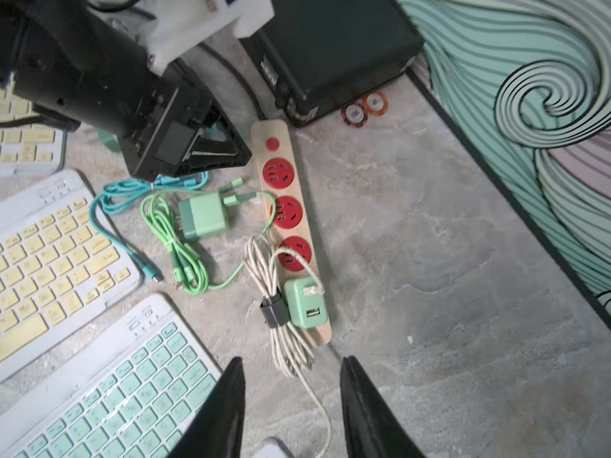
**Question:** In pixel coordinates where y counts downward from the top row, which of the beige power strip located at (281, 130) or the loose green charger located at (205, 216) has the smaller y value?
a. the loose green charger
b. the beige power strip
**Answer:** b

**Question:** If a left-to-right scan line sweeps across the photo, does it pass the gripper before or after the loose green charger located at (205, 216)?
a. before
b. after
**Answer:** b

